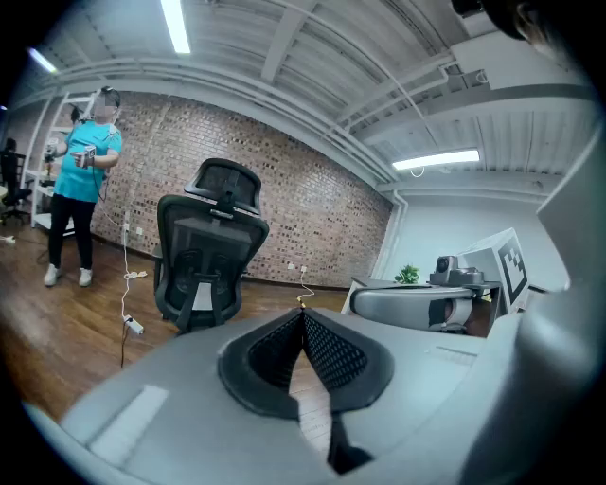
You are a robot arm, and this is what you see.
[request] distance from point [394, 259] to point [188, 152]?
[a] 4.22 m
[b] 6.77 m
[c] 10.84 m
[reply] a
[request] What distance is point [394, 259] from the camera at?
[a] 2.88 m
[b] 4.10 m
[reply] a
[request] Which one is deeper in the image, point [254, 312] or point [266, 121]?
[a] point [254, 312]
[b] point [266, 121]
[reply] b
[request] Is point [188, 152] further back in the scene than point [258, 185]?
[a] No
[b] Yes
[reply] b
[request] Say the depth of point [281, 177].
[a] 1.48 m
[b] 0.75 m
[c] 1.05 m
[d] 2.07 m
[reply] d
[request] How far into the scene is point [251, 188], counting from the camera?
[a] 1.03 m
[b] 0.64 m
[c] 0.40 m
[d] 0.25 m
[reply] b
[request] Estimate the real-world distance between point [266, 121] and point [281, 177].
[a] 0.28 m
[b] 0.92 m
[c] 0.51 m
[d] 1.68 m
[reply] b
